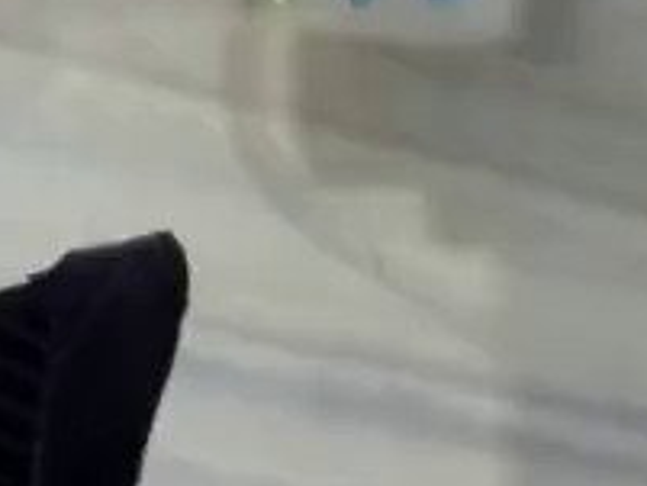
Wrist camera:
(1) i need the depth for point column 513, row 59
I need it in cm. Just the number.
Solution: 42.7
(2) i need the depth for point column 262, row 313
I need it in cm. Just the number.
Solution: 46.2
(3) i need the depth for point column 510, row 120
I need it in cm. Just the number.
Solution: 43.5
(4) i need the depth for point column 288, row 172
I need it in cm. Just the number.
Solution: 44.5
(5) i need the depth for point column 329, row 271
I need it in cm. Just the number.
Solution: 45.6
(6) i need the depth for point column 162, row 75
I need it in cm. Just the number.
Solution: 43.5
